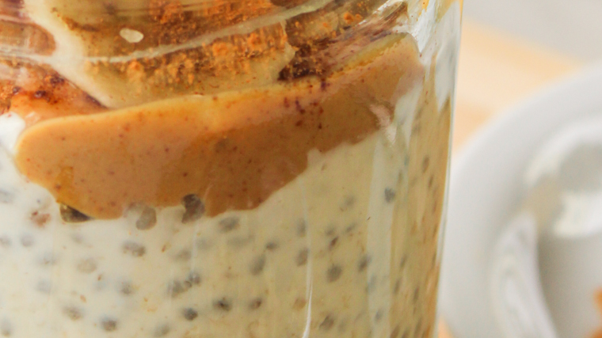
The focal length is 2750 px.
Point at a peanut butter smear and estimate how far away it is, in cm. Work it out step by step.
Position in the image: (215, 140)
Edges: (27, 179), (419, 79)
Span in pixels = sqrt((419 - 27)^2 + (179 - 79)^2) = 405 px
Physical span ≈ 4.7 cm
Depth = focal length * physical span / span in pixels = 2750 * 4.7 / 405 = 31.9 cm
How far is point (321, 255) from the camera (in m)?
0.334
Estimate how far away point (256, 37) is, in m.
0.323
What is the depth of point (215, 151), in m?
0.319
